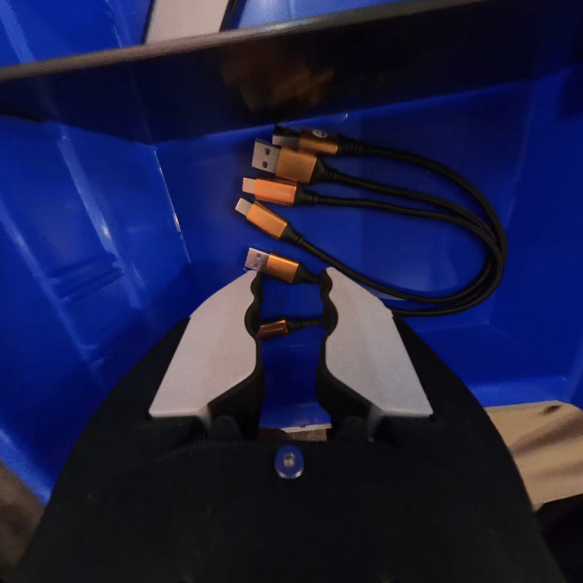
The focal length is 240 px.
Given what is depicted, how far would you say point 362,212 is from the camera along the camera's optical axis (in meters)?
0.14

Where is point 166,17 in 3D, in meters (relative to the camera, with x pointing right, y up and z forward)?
(-0.049, 0.108, 0.096)

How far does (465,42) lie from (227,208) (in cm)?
10.8

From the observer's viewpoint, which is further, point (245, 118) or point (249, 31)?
point (245, 118)

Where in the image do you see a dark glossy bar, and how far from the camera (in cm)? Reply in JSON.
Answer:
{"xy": [284, 79], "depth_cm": 7.0}

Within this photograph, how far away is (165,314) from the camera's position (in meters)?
0.12

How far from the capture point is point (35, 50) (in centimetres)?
7.2

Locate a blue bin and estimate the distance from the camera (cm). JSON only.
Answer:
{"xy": [94, 252], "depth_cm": 8.7}

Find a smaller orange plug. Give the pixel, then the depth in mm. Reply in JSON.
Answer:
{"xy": [273, 328], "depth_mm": 157}

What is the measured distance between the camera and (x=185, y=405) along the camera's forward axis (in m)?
0.06

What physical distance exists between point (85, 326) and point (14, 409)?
0.089 ft

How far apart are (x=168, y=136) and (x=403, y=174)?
11.6 cm

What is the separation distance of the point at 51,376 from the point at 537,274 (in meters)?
0.21

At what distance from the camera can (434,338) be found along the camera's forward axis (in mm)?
157

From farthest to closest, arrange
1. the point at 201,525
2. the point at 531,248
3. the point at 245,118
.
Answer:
the point at 531,248 → the point at 245,118 → the point at 201,525

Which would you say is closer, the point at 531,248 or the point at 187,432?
the point at 187,432

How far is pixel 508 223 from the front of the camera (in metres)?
0.14

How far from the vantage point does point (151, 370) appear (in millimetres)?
72

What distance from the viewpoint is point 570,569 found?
21.0 centimetres

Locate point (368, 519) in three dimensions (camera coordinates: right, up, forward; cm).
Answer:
(1.3, -3.9, 4.2)
